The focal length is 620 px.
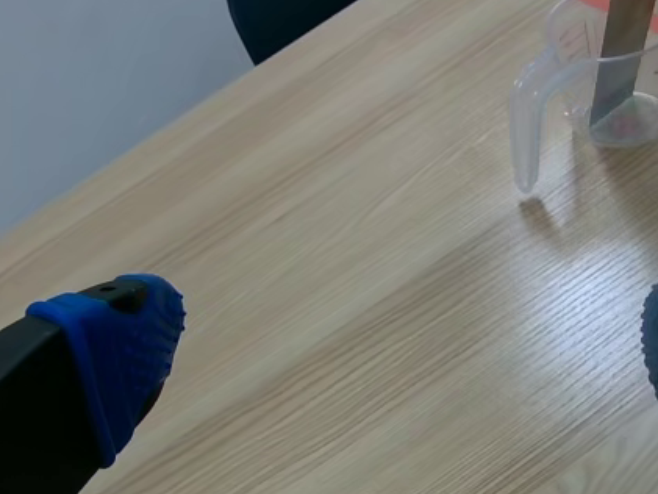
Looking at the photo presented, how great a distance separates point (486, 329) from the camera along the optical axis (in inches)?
14.51

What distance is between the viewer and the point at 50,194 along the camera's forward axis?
0.792 m

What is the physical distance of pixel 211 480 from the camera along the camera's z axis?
1.246 ft

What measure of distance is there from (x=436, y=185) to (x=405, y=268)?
0.262ft

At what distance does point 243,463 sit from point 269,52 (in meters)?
0.539

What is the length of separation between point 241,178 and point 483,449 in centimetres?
35.1

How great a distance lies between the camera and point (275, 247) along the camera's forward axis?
0.497 meters

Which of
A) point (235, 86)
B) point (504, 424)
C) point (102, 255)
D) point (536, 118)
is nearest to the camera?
point (504, 424)

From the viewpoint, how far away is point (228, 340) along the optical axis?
453mm

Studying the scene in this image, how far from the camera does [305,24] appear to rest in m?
0.773

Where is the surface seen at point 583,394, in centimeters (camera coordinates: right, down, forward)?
(13.6, 7.9, 31.7)

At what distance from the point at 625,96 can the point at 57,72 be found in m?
0.722

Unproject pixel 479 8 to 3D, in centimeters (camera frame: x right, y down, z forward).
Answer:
(14.7, -23.3, 60.2)

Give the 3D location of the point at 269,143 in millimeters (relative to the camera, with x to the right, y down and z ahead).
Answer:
(-56, -99, 600)

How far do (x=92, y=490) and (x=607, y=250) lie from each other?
369mm

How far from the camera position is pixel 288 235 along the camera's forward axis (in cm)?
50.1

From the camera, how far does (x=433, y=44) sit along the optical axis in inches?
23.31

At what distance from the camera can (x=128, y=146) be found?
3.068 ft

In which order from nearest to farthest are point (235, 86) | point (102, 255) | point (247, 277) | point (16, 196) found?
point (247, 277) < point (102, 255) < point (235, 86) < point (16, 196)

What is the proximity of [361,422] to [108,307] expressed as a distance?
28.8 cm

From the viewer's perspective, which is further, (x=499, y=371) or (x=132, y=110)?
(x=132, y=110)

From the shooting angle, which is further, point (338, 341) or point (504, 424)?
point (338, 341)

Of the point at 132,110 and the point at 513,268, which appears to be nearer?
the point at 513,268
